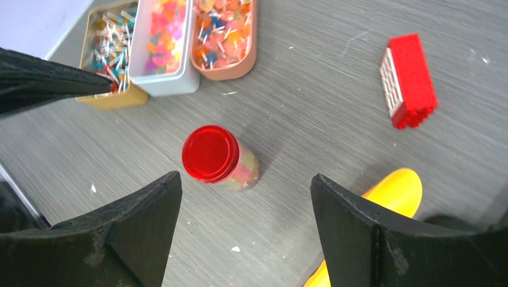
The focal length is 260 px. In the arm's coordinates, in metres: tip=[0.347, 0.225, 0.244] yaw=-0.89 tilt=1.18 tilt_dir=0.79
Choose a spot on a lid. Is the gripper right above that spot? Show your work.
Lid: at (210, 150)
Going straight down, the gripper lands at: (290, 205)
Gap right in the image ≈ -0.069 m
Gap up in the image ≈ 0.050 m
Image right, in the arm's axes = (cos(yaw), sin(yaw)) = (cos(-0.89), sin(-0.89)) = (0.629, -0.777)
Image up, in the arm's axes = (-sin(yaw), cos(yaw)) = (0.777, 0.629)
Move = gap right · image right + gap up · image up = -0.069 · (0.629, -0.777) + 0.050 · (0.777, 0.629) = (-0.005, 0.085) m
Goal = tip + move = (0.347, 0.225) + (-0.005, 0.085) = (0.342, 0.310) m
Length of the move = √((-0.005)² + 0.085²) = 0.085 m
Lined up (within 0.02 m)? 0.085 ≥ 0.02, so no
